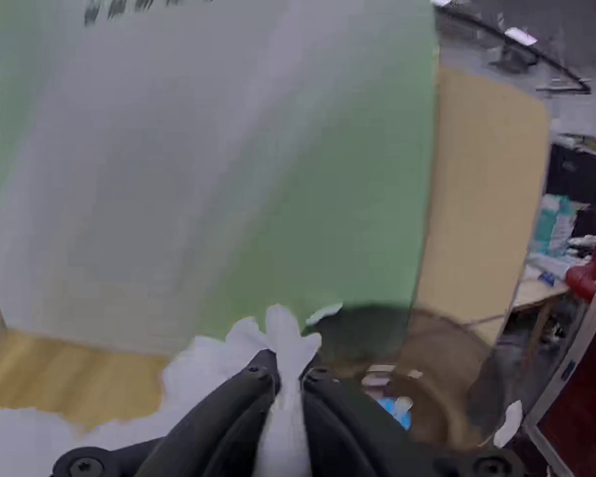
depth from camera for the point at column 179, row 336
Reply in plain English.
From the viewpoint of this photo, the point at column 179, row 336 is 548 millimeters away.

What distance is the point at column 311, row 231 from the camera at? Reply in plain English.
Along the camera's viewing axis, the point at column 311, row 231 is 524 millimeters out.

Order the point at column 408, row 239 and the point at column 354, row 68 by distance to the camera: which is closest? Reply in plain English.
Comparing the point at column 408, row 239 and the point at column 354, row 68, the smaller distance from the camera belongs to the point at column 354, row 68.

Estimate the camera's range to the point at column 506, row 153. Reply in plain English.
Looking through the camera, the point at column 506, row 153 is about 577 millimeters away.

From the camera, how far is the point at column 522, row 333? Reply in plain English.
The point at column 522, row 333 lies at roughly 1011 millimeters from the camera.

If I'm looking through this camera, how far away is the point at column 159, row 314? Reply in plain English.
The estimated depth of the point at column 159, row 314 from the camera is 530 millimeters.

